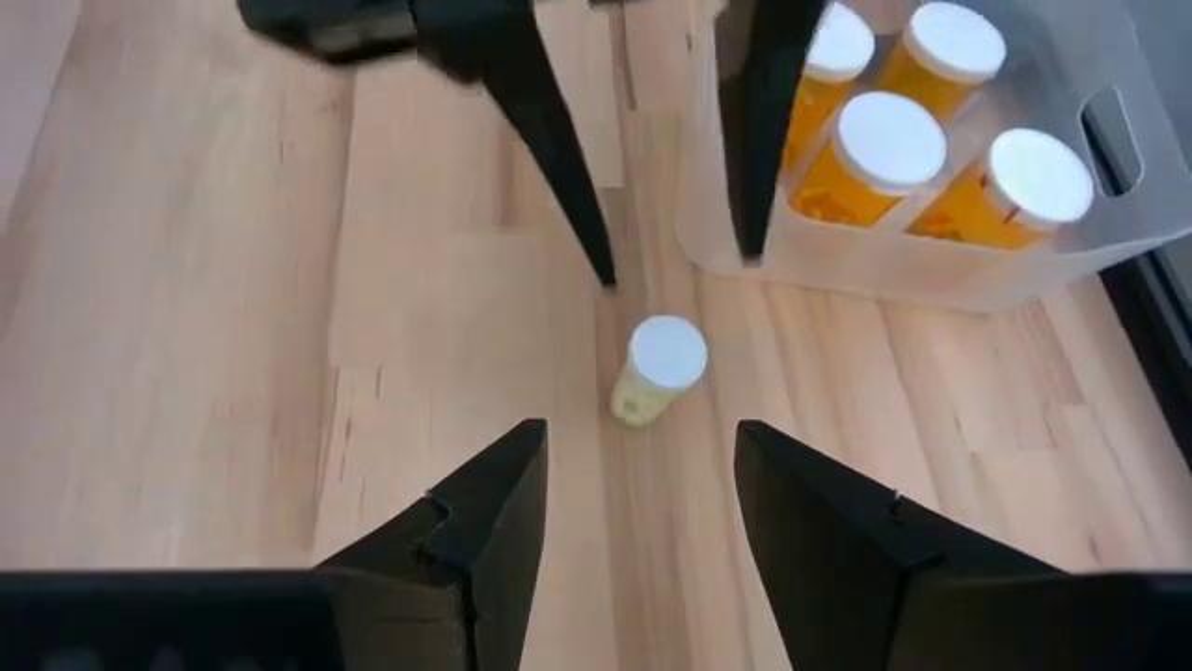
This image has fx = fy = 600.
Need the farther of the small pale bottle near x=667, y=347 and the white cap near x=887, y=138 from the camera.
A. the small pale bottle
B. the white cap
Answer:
B
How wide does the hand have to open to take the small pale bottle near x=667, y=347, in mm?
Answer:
22 millimeters
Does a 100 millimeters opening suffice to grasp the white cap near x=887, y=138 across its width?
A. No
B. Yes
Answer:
B
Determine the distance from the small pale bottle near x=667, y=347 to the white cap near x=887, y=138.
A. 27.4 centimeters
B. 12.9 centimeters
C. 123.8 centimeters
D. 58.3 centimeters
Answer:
B
